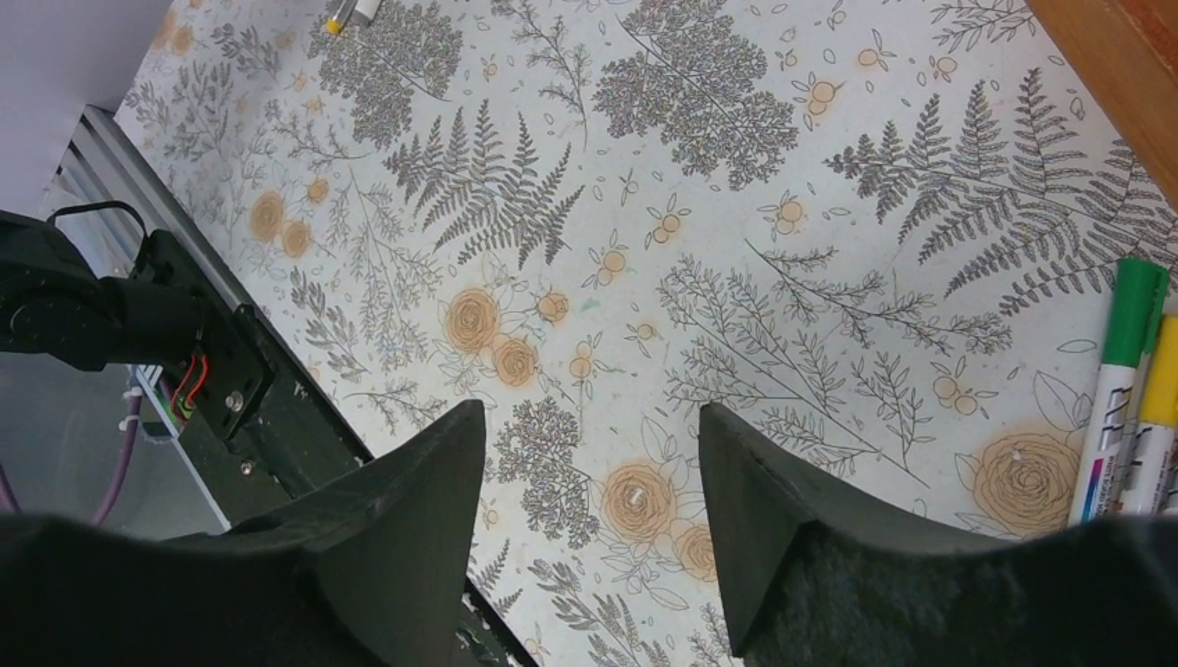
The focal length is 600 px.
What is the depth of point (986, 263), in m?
0.256
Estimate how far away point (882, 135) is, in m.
0.278
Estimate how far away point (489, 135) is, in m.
0.376
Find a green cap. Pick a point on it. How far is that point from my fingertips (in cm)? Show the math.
Where the fingertips would meet: at (590, 411), depth ≈ 14.9 cm
Green cap: at (1142, 278), depth ≈ 22.5 cm
Forward = object depth − fingertip depth = 22.5 − 14.9 = 7.6 cm
Right of the fingertips ≈ 20.8 cm
Down from the fingertips ≈ -4.1 cm
Distance = √(forward² + right² + down²) = √(7.6² + 20.8² + (-4.1)²) = 22.5 cm
